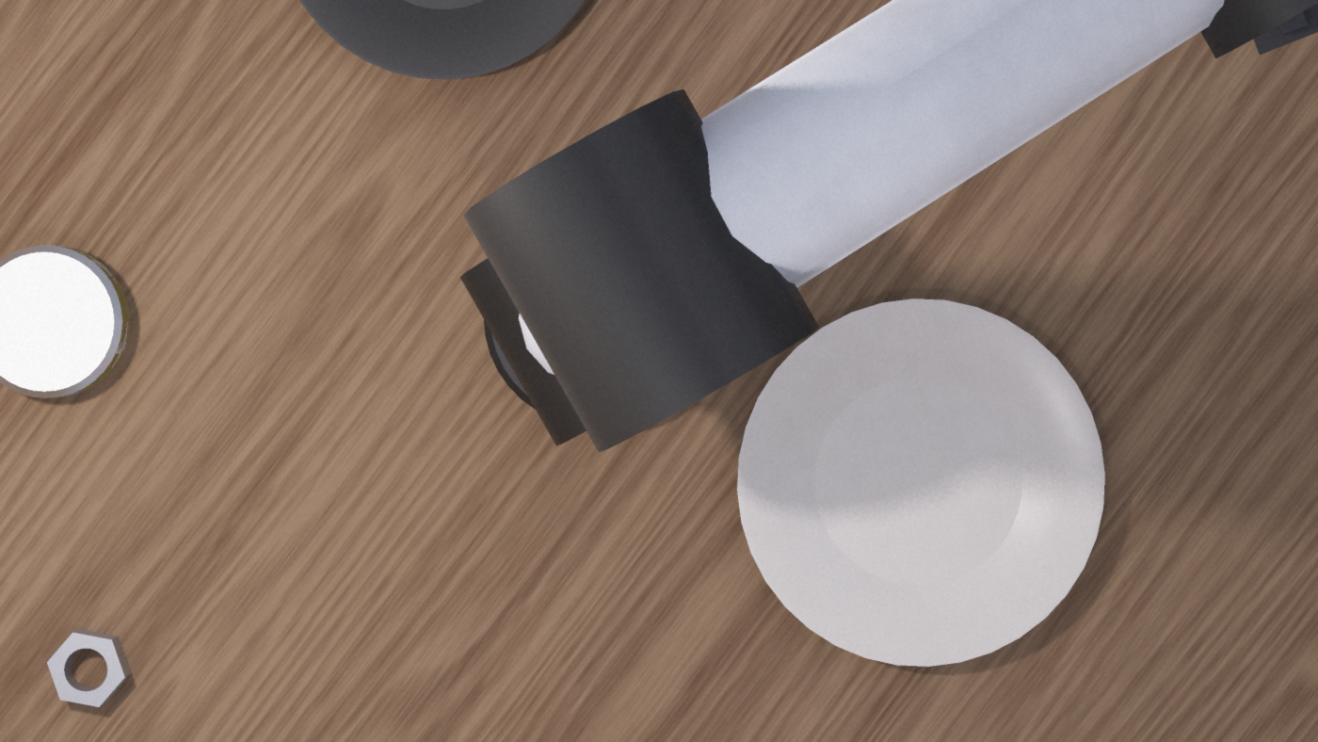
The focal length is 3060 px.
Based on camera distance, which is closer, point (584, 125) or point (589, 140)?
point (589, 140)

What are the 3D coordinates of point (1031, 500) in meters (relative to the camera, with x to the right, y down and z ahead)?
(0.211, 0.073, 1.732)

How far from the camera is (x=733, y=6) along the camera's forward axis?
1.733m

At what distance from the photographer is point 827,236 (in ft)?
3.586

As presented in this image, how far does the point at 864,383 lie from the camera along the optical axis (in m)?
1.731

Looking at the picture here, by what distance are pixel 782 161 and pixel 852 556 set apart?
68.0cm

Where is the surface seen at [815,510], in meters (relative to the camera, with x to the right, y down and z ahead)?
(0.089, 0.079, 1.733)

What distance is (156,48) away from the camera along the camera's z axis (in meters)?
1.731

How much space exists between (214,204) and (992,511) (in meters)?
0.474

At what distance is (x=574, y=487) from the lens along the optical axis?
5.697 ft

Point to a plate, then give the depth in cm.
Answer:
(921, 482), 173.4 cm

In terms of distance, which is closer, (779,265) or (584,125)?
(779,265)

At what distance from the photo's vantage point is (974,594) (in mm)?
1730

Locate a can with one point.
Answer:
(58, 321)

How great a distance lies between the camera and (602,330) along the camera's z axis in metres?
1.067

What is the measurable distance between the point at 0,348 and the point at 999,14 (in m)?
0.782

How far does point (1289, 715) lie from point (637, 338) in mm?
798

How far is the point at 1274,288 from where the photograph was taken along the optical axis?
1.737 meters
